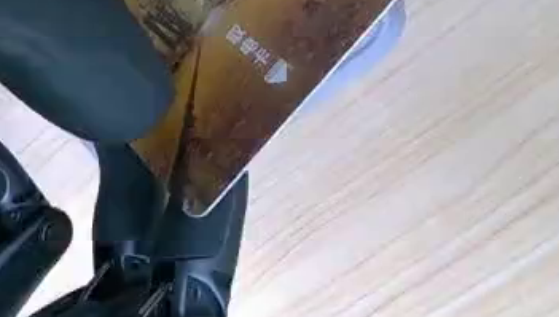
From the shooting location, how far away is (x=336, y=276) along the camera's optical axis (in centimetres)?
24.4

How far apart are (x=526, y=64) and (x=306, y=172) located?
0.070 meters

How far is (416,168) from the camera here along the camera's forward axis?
22.7 centimetres

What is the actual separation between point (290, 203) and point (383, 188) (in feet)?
0.097

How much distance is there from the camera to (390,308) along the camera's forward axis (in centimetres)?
25.3

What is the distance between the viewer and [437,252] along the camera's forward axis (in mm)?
244

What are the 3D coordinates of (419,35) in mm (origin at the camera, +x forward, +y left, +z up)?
(206, -38, 34)

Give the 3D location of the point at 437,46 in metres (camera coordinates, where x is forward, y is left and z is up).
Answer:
(0.208, -0.044, 0.031)

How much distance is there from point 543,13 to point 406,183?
62 millimetres

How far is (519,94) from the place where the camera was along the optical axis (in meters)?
0.219

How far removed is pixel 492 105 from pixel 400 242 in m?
0.054

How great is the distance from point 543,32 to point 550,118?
2.8 centimetres

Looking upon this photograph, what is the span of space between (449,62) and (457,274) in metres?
0.078

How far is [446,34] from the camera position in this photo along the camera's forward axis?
0.207m

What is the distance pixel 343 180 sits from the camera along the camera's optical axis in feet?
0.741

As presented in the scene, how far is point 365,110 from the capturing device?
0.707ft

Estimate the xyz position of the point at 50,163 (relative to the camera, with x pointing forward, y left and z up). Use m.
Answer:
(0.211, 0.073, -0.001)

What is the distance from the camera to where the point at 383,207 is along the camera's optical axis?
233 millimetres
